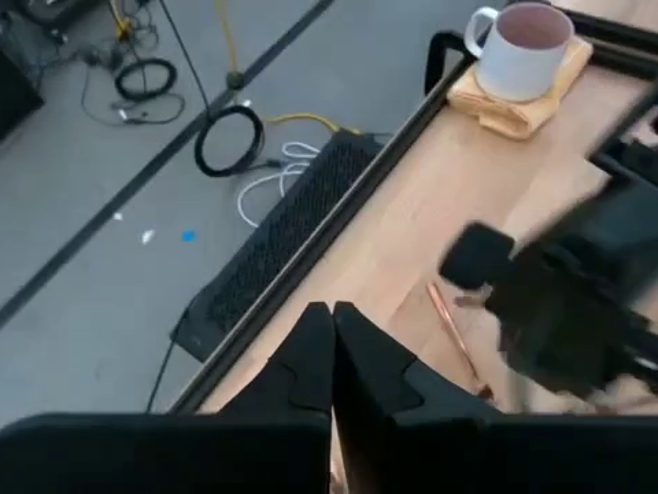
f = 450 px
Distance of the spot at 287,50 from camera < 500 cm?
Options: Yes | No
Yes

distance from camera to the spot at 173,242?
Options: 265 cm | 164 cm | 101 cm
164 cm

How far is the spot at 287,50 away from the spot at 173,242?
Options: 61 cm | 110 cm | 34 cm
110 cm

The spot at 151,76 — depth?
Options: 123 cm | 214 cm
214 cm

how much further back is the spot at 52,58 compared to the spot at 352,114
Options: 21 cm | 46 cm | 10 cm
46 cm

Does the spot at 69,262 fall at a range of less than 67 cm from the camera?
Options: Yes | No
No

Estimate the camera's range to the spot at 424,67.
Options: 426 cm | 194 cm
194 cm

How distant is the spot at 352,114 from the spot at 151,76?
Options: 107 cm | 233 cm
107 cm

